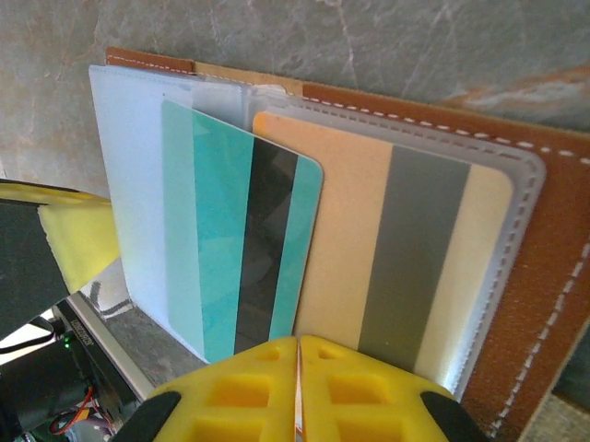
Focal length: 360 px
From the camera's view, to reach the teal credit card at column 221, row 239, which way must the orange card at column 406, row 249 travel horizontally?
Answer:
left
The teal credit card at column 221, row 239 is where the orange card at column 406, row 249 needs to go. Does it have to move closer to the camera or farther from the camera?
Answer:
farther
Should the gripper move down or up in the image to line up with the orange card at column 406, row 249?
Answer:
up
